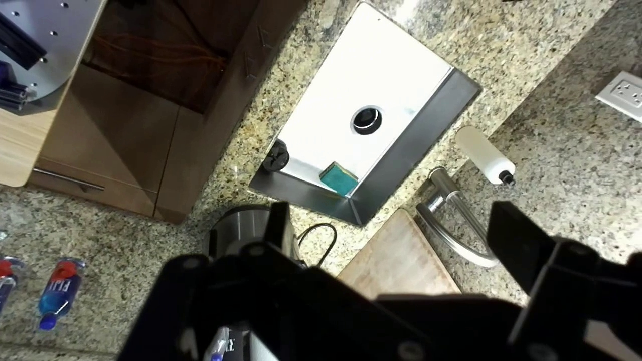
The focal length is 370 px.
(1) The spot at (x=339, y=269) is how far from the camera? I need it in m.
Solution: It's 1.201 m away.
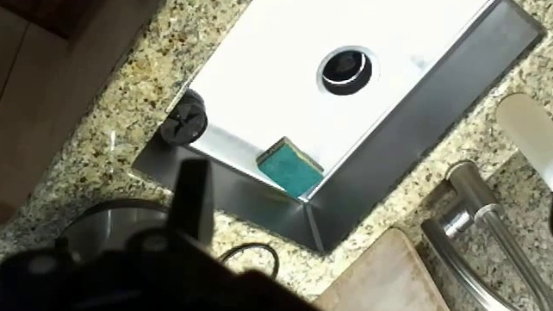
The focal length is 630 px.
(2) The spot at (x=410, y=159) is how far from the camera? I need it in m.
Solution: It's 1.022 m away.
